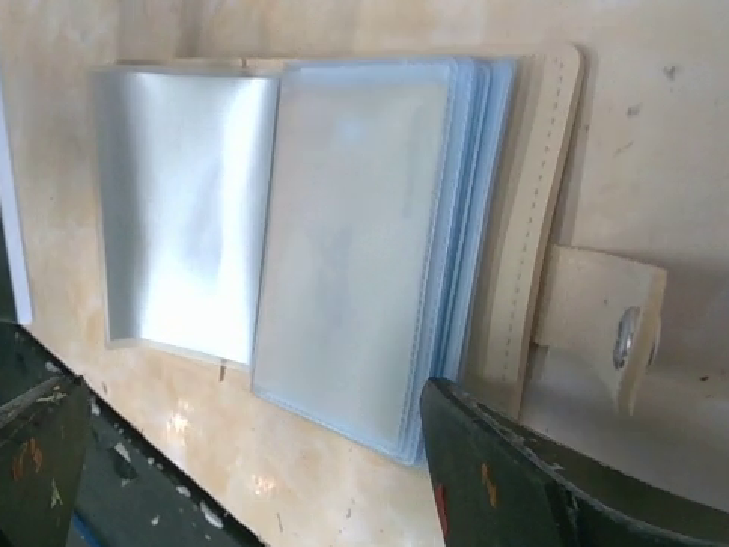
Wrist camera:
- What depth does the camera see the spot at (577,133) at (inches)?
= 5.6
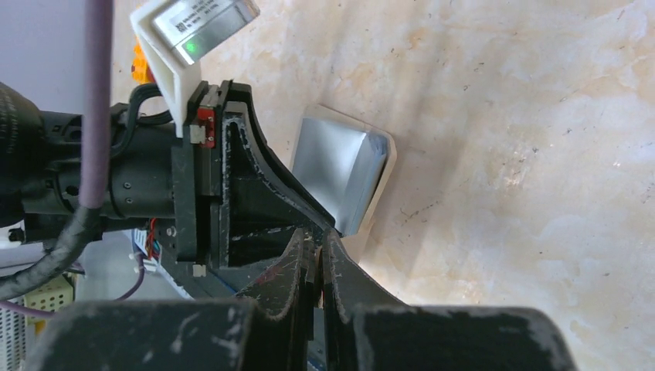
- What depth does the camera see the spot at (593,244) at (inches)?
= 6.7
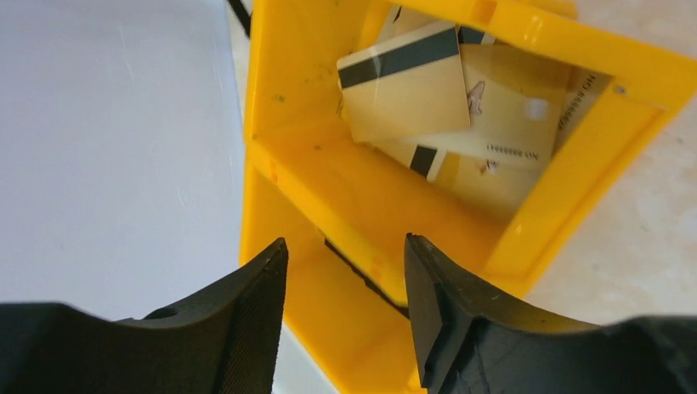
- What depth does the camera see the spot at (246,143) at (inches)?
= 9.0
